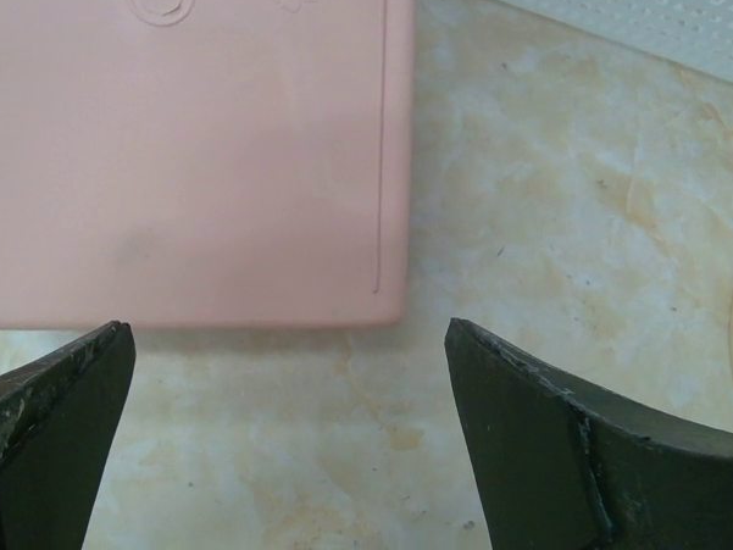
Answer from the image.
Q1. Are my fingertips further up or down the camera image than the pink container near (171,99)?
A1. Down.

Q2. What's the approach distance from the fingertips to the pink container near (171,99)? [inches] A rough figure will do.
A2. Around 4 in.

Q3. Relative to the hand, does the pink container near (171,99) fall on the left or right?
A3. Left.

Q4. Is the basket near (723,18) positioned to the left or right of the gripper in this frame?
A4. Right.

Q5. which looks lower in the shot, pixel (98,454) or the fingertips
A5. Pixel (98,454).

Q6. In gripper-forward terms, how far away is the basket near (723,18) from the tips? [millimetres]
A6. Around 201 mm.

